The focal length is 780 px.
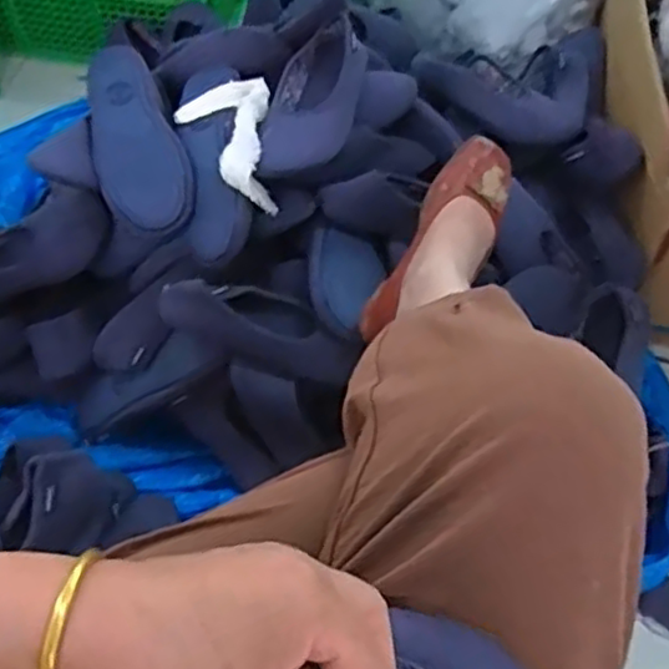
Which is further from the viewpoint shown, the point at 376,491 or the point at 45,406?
the point at 45,406

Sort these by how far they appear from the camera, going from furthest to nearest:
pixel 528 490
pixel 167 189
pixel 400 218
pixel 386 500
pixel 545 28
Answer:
pixel 545 28 → pixel 400 218 → pixel 167 189 → pixel 386 500 → pixel 528 490

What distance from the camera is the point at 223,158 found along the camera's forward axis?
843mm

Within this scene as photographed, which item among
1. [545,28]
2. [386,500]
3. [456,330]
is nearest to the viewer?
[386,500]

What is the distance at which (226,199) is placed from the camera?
0.86 m

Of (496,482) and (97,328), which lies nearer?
(496,482)

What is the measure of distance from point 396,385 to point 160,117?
0.57 meters

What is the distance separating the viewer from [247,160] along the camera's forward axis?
846 millimetres

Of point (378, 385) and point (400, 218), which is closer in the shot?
point (378, 385)

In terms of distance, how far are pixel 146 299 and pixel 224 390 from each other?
0.15 meters

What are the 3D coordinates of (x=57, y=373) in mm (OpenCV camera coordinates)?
(-341, 48, 928)

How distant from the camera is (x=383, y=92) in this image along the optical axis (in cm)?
98.9

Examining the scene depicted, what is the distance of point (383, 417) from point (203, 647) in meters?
0.21

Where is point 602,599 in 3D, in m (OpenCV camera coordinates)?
(0.115, 0.116, 0.344)

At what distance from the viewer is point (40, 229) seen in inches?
37.07

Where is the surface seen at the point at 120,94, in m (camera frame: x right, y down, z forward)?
(-0.252, -0.280, 0.903)

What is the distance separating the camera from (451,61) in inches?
45.37

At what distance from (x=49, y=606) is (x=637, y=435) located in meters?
0.27

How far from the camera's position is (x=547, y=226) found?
3.315 ft

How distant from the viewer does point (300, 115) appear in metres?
0.90

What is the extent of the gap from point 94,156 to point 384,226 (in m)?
0.35

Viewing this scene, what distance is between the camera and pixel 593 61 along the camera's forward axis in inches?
49.27
